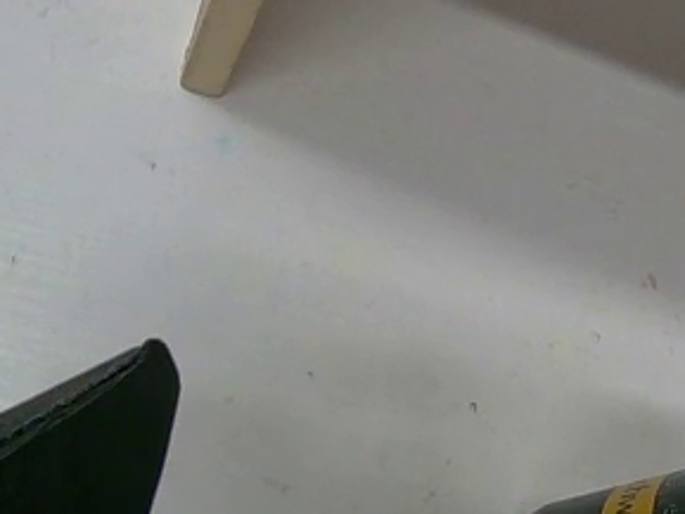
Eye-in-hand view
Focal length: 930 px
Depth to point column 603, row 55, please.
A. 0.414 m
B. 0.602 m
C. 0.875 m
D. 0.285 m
A
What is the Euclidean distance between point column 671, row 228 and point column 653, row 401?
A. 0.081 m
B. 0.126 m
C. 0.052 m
A
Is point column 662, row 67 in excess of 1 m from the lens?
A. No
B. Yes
A
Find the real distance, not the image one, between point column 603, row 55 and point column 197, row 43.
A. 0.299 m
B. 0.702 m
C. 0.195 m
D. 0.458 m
C
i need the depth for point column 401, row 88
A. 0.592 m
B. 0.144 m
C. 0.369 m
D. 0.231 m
C
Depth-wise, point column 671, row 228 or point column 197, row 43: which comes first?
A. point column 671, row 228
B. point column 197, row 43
B
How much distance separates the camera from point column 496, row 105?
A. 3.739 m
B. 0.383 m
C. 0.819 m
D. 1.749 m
B
